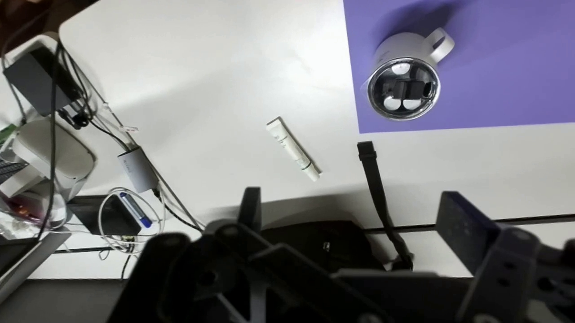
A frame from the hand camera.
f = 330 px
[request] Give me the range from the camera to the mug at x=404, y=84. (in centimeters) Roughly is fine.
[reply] Maybe 40 cm.
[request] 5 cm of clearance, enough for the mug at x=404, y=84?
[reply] Nope
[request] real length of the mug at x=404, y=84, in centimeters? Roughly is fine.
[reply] 11 cm end to end.
